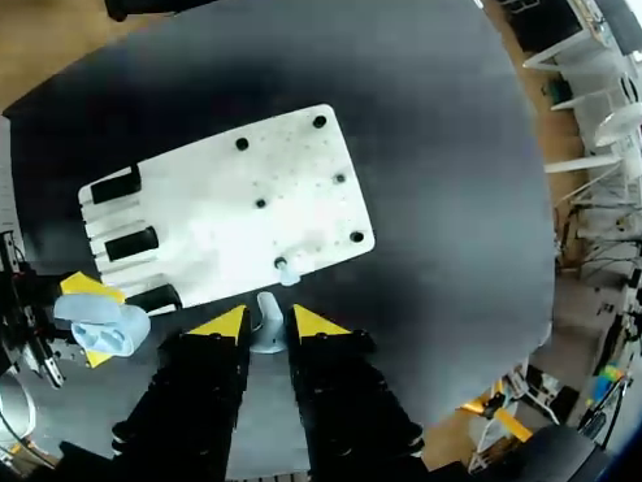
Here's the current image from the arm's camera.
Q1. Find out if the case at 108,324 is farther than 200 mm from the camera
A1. No.

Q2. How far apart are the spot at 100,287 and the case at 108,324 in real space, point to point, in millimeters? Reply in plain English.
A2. The spot at 100,287 and the case at 108,324 sit about 36 mm from each other.

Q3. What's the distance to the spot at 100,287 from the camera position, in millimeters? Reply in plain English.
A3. In this image, the depth of the spot at 100,287 is roughly 130 mm.

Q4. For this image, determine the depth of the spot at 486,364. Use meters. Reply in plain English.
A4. Seen from the camera, the spot at 486,364 lies at a depth of 0.369 m.

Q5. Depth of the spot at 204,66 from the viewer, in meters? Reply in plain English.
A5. Looking through the camera, the spot at 204,66 is about 0.235 m away.

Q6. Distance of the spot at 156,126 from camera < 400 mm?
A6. Yes.

